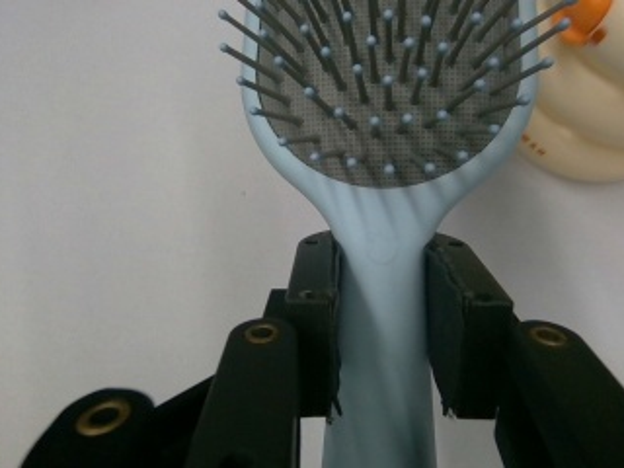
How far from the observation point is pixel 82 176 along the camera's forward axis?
0.732 ft

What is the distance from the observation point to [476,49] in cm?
8.4

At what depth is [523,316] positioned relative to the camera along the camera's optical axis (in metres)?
0.192

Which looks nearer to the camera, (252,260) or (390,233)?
(390,233)

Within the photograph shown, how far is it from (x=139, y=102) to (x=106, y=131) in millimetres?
23

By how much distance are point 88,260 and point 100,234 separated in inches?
0.52

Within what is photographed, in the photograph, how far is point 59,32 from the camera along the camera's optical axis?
25.0 centimetres

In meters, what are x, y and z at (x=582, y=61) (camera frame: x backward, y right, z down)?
(-0.149, 0.099, -0.063)

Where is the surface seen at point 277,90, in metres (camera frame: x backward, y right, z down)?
(-0.088, -0.007, -0.030)

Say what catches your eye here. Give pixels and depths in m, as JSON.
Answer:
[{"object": "blue hairbrush", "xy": [383, 117], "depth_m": 0.087}]

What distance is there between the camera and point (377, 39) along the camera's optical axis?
0.083 metres

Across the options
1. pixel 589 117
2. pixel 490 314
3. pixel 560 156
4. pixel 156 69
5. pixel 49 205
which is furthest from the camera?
pixel 156 69

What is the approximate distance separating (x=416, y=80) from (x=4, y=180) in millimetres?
226

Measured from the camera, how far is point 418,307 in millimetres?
85

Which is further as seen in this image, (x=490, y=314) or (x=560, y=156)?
(x=560, y=156)

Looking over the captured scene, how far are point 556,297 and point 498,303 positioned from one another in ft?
0.508

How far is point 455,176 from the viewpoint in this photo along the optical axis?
0.282 ft

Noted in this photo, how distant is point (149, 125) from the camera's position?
9.05 inches
